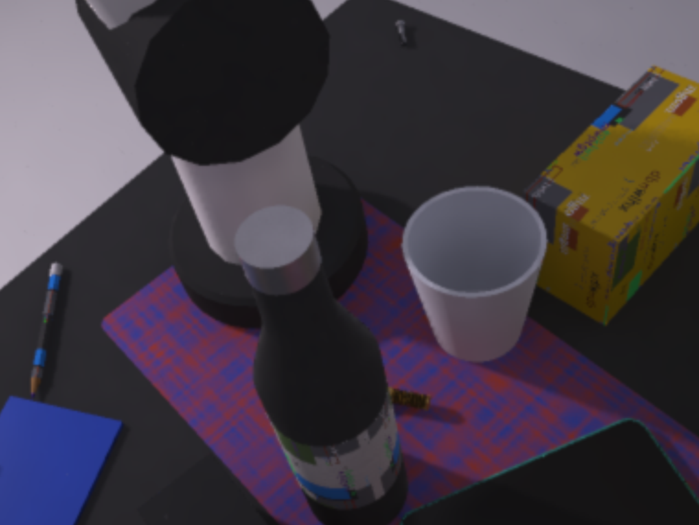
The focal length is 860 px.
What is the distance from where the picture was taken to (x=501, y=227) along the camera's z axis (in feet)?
1.714

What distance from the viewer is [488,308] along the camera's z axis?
47.6 centimetres

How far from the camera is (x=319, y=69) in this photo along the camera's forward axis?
0.449 meters

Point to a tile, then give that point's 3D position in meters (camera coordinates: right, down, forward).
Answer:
[35, 474], at (-0.198, 0.134, 0.529)

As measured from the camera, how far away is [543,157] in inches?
25.02

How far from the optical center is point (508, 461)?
496 millimetres

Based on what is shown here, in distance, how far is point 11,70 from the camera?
227.9 centimetres

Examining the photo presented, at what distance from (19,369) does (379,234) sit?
270 mm

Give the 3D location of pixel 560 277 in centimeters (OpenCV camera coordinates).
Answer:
(13.0, 0.9, 54.1)

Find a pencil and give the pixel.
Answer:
(45, 326)

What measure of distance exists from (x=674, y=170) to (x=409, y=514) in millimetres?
246

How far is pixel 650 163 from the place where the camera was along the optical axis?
508 millimetres

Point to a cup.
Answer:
[475, 260]

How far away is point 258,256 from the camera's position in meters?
0.313

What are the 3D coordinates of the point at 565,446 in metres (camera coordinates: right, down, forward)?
(0.121, 0.104, 0.488)
